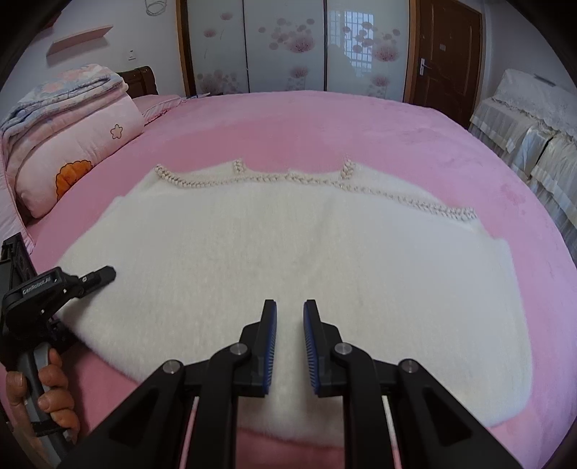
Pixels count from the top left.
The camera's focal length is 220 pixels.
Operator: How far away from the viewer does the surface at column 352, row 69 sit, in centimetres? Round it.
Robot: Approx. 133 cm
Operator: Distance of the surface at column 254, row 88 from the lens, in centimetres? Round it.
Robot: Approx. 163 cm
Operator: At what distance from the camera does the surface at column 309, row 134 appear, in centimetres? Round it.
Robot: Approx. 47 cm
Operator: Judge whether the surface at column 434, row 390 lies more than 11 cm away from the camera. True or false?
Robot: False
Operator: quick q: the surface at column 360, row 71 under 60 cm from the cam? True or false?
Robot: False
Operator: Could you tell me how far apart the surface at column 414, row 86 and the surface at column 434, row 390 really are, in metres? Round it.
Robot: Approx. 2.77 m
